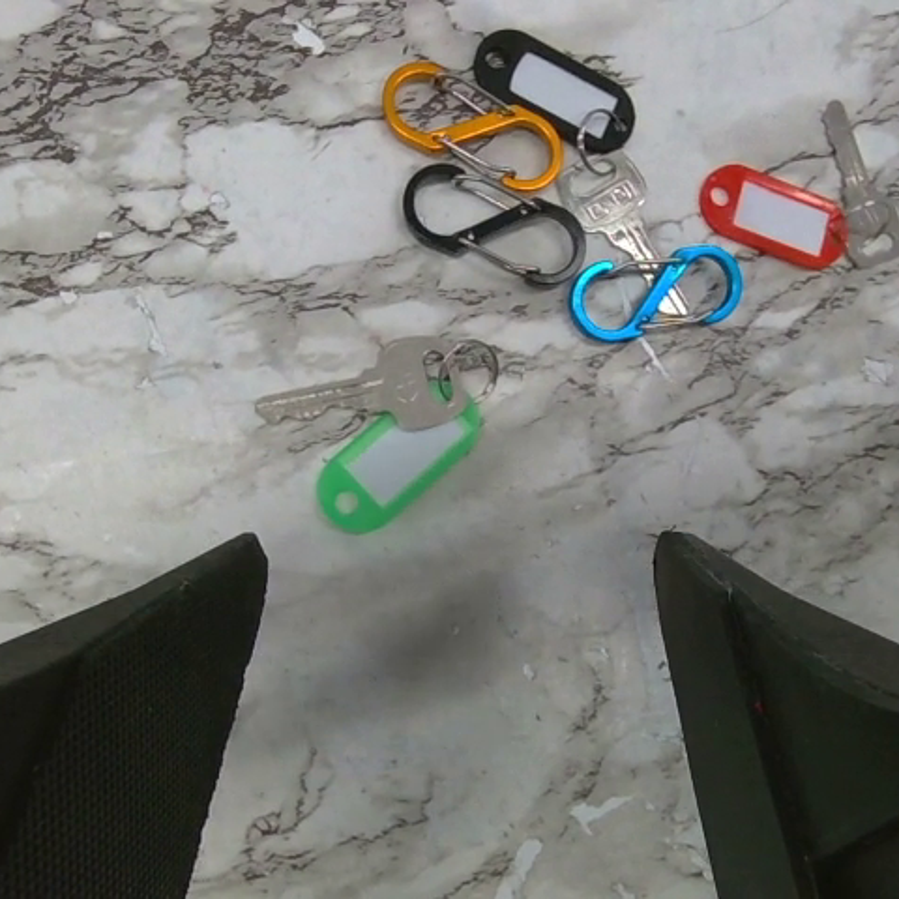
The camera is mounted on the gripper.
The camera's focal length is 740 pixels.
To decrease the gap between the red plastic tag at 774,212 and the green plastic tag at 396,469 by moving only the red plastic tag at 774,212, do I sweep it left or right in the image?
left

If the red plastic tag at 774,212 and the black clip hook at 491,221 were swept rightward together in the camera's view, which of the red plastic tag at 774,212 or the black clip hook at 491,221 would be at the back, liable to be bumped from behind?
the black clip hook

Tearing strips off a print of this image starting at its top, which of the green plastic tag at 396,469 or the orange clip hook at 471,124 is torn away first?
the orange clip hook

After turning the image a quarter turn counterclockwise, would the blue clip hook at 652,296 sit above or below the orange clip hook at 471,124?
above

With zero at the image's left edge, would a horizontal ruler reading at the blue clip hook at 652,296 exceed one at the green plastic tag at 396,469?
yes

